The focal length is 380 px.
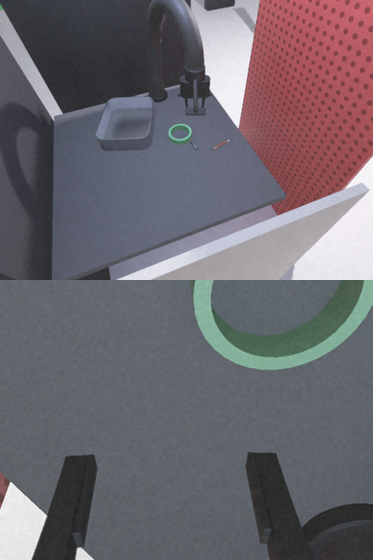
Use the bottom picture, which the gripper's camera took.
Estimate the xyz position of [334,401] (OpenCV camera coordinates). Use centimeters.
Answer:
(10.4, -1.3, 27.1)

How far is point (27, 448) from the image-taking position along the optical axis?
11.16 inches

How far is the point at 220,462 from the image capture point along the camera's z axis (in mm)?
309

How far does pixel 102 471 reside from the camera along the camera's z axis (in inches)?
12.08

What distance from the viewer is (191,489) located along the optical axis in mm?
330

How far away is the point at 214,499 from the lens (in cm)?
34.2

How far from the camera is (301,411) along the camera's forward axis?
0.276m

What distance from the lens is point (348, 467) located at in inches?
12.71

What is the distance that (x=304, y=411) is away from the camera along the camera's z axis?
0.276 meters

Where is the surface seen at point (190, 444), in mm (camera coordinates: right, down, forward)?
(3, 18, 292)

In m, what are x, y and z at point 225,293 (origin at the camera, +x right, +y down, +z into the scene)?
(0.022, -0.071, 0.209)

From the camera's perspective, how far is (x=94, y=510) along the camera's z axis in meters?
0.342
